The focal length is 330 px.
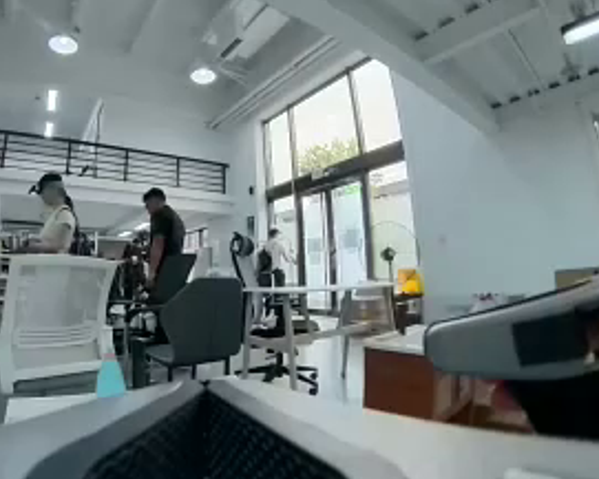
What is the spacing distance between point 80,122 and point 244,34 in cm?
348.2

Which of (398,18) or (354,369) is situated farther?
(354,369)

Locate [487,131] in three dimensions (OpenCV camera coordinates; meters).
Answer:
(2.075, -1.100, 3.511)

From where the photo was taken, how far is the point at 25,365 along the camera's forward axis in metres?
0.890

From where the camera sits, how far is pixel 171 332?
4.419 feet

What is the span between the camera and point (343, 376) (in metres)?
2.637

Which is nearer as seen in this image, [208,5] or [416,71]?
[416,71]

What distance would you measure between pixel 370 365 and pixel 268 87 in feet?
16.044

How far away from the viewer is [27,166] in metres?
4.348

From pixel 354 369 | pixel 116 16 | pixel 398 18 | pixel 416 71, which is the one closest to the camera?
pixel 398 18

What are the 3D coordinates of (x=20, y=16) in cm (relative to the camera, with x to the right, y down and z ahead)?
(-455.8, -393.8, 363.4)

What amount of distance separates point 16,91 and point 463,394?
23.084ft

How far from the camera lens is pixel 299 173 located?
578.5 centimetres

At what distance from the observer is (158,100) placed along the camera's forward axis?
5593 millimetres

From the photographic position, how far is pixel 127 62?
201.06 inches

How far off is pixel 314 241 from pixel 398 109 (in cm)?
242.8

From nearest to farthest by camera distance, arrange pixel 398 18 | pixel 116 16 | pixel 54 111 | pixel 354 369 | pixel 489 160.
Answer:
pixel 398 18
pixel 354 369
pixel 489 160
pixel 116 16
pixel 54 111

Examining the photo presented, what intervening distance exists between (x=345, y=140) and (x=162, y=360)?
4467 millimetres

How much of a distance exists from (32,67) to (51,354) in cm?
574.2

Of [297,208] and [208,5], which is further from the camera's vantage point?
[297,208]

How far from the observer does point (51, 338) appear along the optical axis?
101.2 cm

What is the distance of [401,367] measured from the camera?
5.210 feet

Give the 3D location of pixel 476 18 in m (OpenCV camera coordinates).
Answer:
(1.298, -1.432, 2.017)
